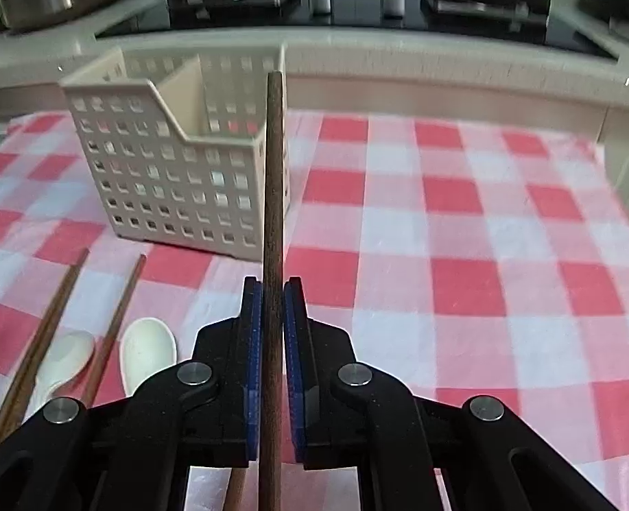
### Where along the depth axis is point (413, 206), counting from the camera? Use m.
0.372

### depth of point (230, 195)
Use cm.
28.0

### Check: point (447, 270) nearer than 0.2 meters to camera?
no

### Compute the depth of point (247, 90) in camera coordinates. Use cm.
30.3

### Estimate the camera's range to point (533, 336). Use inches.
10.5

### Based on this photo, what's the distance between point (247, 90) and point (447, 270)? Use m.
0.207

